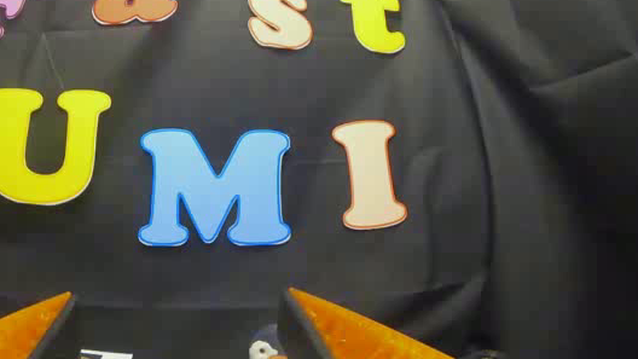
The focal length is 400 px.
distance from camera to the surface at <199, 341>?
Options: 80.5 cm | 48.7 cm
80.5 cm
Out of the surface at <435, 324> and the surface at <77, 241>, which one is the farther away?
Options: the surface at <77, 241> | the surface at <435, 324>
the surface at <435, 324>
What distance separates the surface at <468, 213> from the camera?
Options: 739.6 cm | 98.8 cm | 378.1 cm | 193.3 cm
98.8 cm
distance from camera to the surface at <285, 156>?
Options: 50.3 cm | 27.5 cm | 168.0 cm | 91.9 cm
91.9 cm
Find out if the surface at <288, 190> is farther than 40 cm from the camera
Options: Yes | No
Yes
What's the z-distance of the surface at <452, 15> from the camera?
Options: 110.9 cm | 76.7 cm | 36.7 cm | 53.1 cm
110.9 cm
